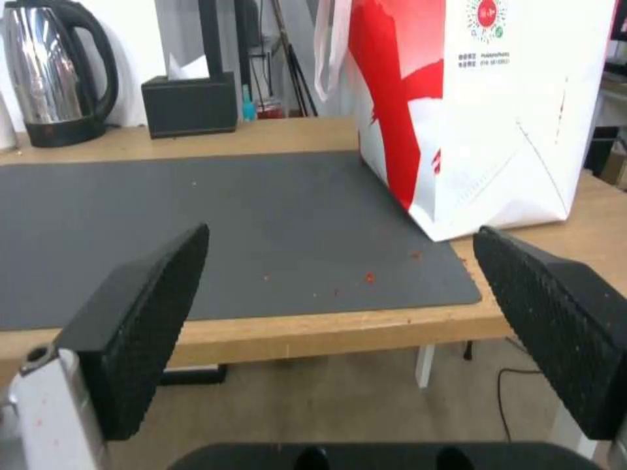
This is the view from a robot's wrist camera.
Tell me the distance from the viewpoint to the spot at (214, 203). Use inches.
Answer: 19.0
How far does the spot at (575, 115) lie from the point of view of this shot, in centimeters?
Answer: 36.2
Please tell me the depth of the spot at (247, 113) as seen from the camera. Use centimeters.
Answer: 118.7
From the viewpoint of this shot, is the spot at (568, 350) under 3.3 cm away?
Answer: No.
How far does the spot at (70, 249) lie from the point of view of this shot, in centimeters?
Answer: 38.3
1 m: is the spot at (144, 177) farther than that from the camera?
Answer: No.
